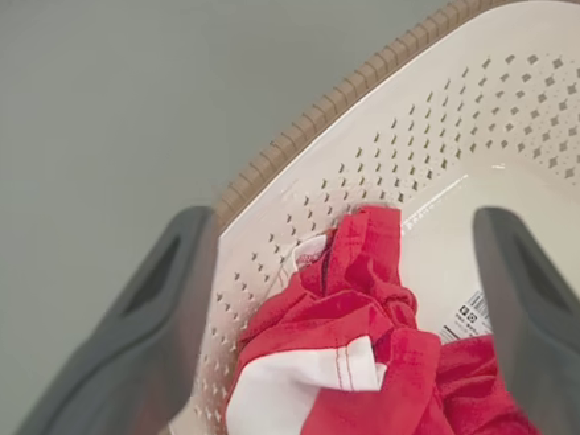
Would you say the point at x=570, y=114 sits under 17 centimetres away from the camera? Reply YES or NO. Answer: NO
